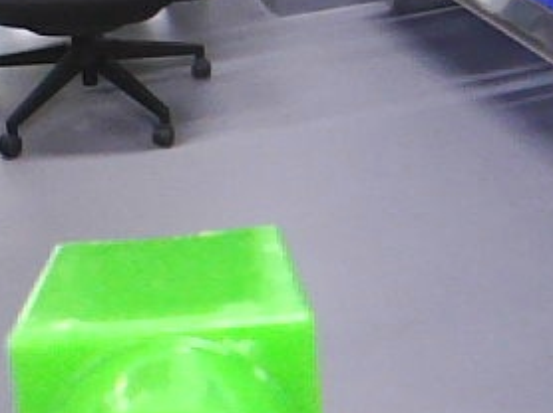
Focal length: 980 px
(1) From this vantage point, how far off is the surface at 229,189? In cm, please.
Solution: 227 cm.
(2) From this vantage point, how far off is the green block near 160,382? In cm, please.
Solution: 9 cm.
(3) From this vantage point, how far off is the surface at 241,2? In cm, please.
Solution: 318 cm.
(4) From this vantage point, how far off is the surface at 327,76? In cm, please.
Solution: 273 cm.
(5) From this vantage point, how far off is the surface at 522,6? In cm, please.
Solution: 226 cm.
(6) From this vantage point, how far off is the surface at 114,269? In cm, please.
Solution: 12 cm.
(7) How much distance separates the camera from the surface at 193,90? In cm, please.
Solution: 267 cm.
